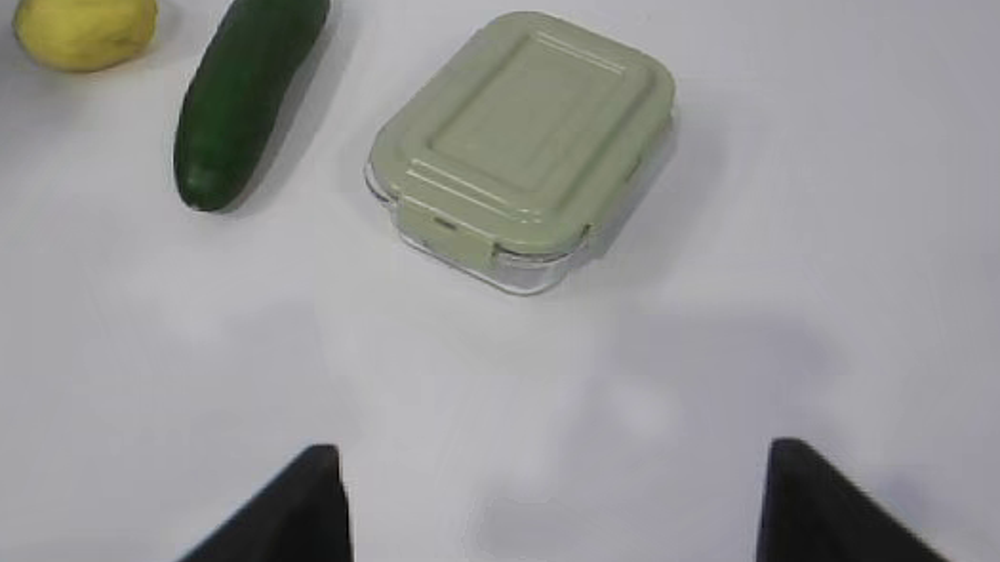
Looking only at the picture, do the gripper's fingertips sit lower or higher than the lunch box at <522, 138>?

lower

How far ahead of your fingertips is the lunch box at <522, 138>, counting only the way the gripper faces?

29.7 cm

